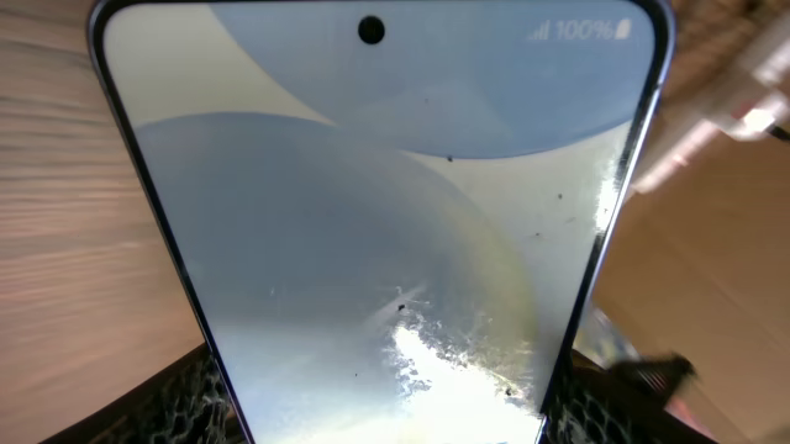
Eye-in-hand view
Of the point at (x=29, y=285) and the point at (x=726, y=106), the point at (x=29, y=285) is lower.
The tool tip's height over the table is 0.10 metres.
